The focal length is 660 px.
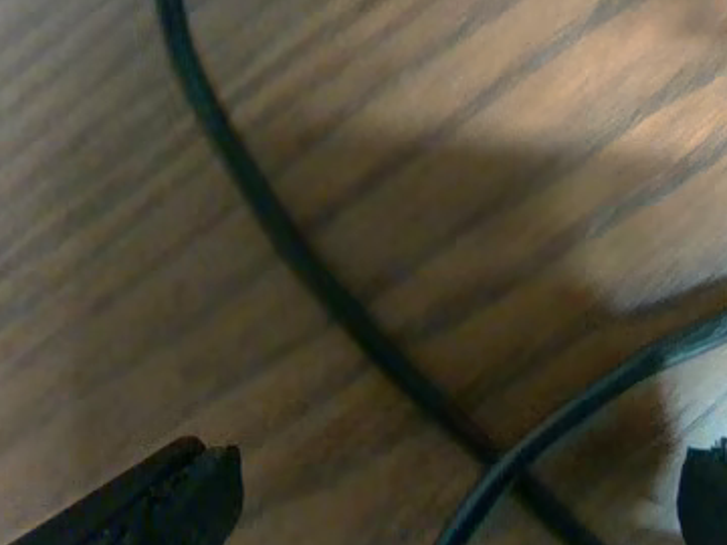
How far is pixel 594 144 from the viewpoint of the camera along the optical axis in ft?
0.344

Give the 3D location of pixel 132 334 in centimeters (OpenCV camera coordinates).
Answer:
(-4.0, 1.1, 12.2)

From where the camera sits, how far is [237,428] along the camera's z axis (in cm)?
11.8

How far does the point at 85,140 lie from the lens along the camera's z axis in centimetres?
12.4

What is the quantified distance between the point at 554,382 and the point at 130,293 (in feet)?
0.246

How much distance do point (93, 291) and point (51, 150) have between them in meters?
0.027

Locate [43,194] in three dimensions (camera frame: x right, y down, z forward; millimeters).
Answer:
(-56, -14, 125)

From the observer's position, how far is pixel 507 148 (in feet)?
0.354

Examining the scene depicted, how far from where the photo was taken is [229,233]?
118 millimetres

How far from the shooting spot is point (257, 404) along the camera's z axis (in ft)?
0.385

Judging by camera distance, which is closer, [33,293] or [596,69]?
[596,69]

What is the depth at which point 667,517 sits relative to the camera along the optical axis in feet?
0.337

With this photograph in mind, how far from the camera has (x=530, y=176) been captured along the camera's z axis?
0.107 metres

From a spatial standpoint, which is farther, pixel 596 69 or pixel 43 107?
pixel 43 107

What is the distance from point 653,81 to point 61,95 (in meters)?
0.104

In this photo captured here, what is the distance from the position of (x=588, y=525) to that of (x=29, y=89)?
124 mm

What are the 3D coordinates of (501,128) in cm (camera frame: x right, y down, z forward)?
(2.4, -2.4, 10.8)

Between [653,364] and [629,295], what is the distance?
12mm

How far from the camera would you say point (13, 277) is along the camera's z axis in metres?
0.127
